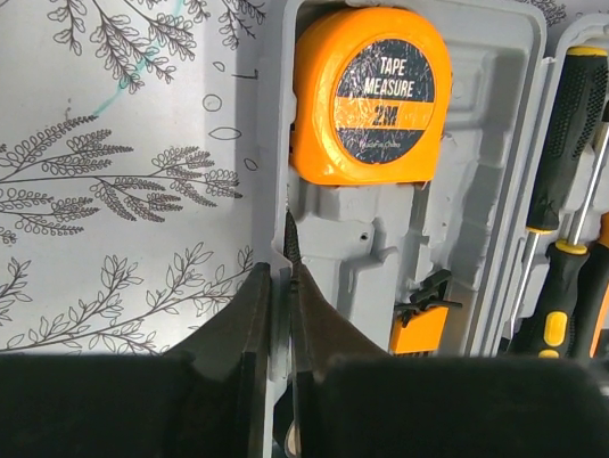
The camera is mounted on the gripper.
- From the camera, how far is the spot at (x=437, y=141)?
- 0.161m.
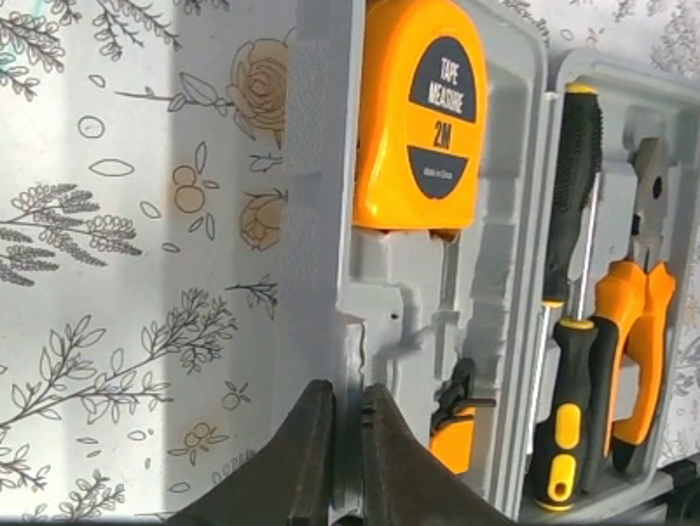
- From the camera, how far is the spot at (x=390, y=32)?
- 0.154m.
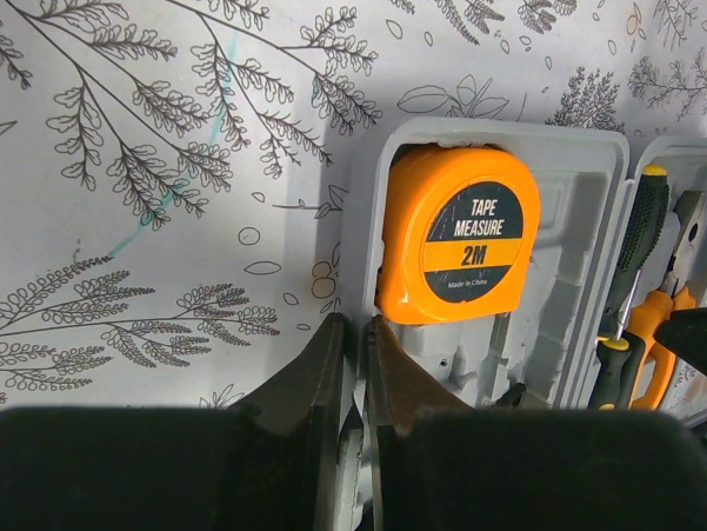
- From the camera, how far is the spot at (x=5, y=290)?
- 0.106m.
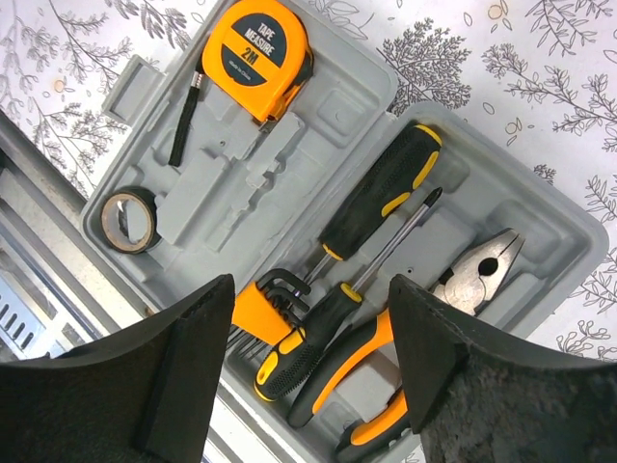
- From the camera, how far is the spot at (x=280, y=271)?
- 0.207m.
